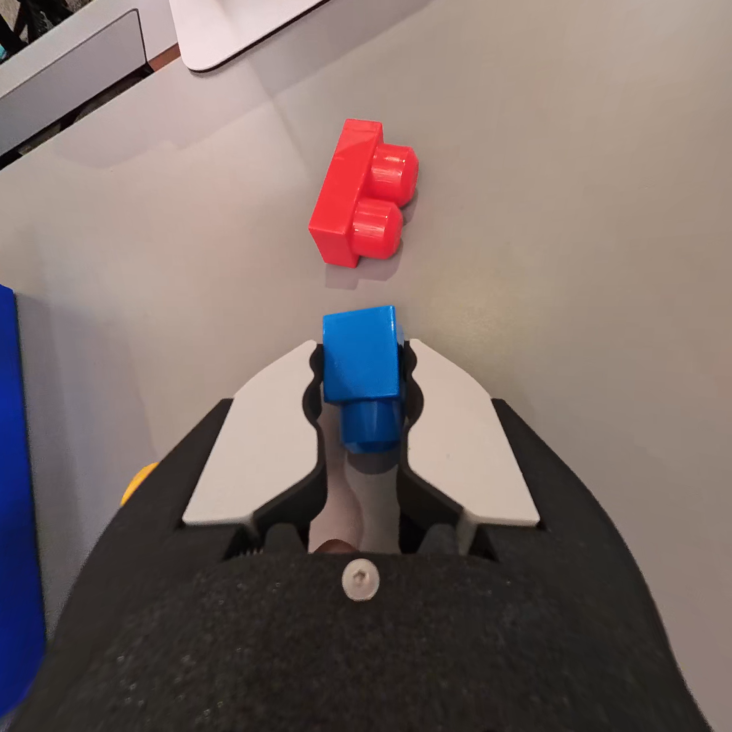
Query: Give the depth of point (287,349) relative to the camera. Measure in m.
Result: around 0.170m
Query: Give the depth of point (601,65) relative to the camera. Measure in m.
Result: around 0.162m
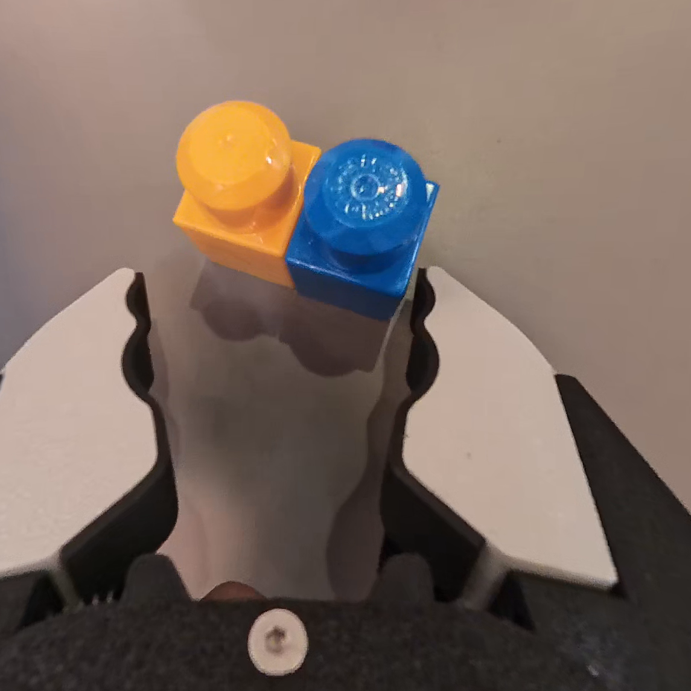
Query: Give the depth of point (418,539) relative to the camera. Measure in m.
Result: around 0.076m
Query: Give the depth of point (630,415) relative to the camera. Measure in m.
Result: around 0.155m
